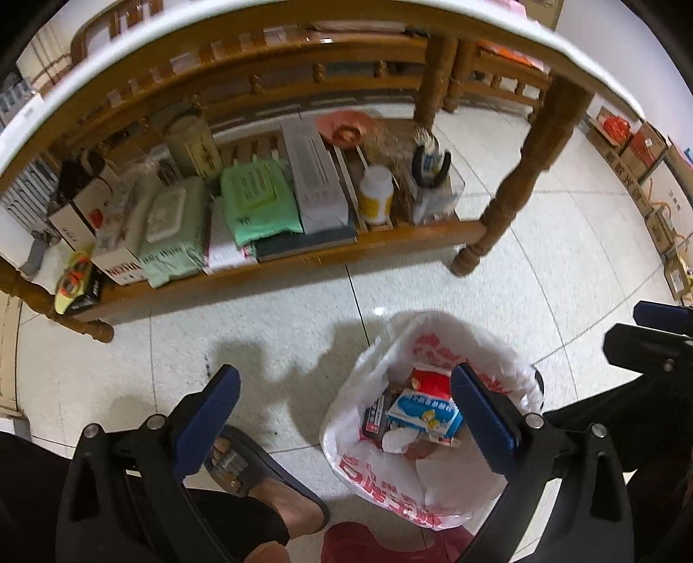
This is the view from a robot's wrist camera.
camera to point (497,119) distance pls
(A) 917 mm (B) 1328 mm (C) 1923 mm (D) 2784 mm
A
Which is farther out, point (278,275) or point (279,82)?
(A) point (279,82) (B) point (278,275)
A
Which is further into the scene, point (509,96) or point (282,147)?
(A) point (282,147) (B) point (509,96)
B
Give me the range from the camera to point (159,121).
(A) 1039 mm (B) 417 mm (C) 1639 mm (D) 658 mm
D
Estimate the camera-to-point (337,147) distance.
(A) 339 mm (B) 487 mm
B
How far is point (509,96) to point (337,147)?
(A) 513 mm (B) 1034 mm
B
